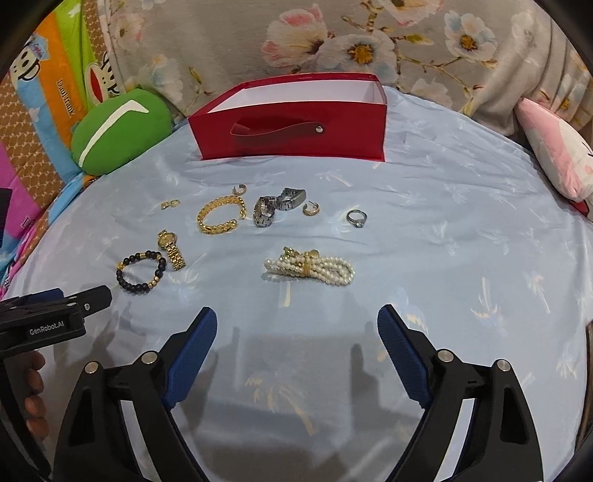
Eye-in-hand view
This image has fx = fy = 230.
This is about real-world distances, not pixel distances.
range the spot at 378,402 to the spot at 290,386 - 2 in
estimated depth of the spot at 204,214 - 10 in
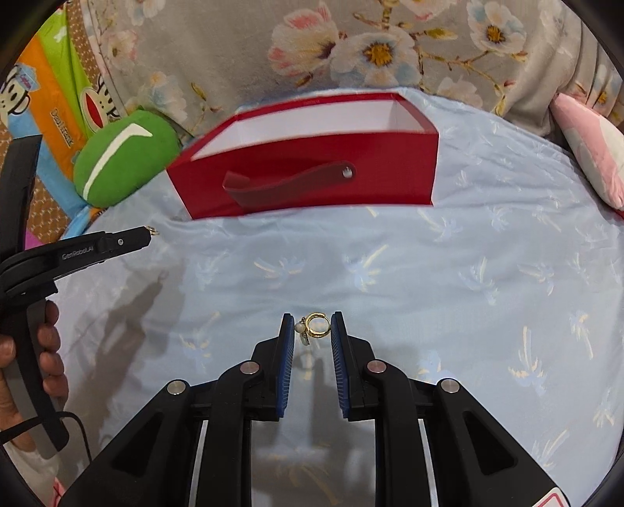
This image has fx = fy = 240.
range the spot at 340,209 to the spot at 170,326 - 8 in
estimated depth of the spot at 242,96 - 20 in
